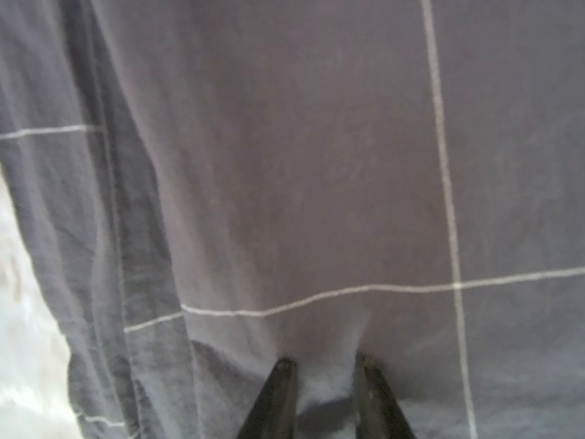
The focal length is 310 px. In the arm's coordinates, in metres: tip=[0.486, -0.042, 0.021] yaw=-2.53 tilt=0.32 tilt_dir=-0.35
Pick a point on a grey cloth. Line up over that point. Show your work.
Grey cloth: pixel (243, 185)
Spot straight below the gripper: (329, 376)
Offset right in the picture: about -0.024 m
Offset up in the picture: about 0.056 m
Picture right, in the arm's axes = (cos(yaw), sin(yaw)) = (cos(-2.53), sin(-2.53)) = (-0.819, -0.574)
Picture up, in the arm's axes = (-sin(yaw), cos(yaw)) = (0.574, -0.819)
Move = offset right * picture right + offset up * picture up = -0.024 * (-0.819, -0.574) + 0.056 * (0.574, -0.819) = (0.052, -0.032) m
New position = tip + move = (0.486, -0.042) + (0.052, -0.032) = (0.538, -0.074) m
Distance to move = sqrt(0.052^2 + (-0.032)^2) = 0.061 m
Already lined up (within 0.02 m)? 0.061 >= 0.02, so no
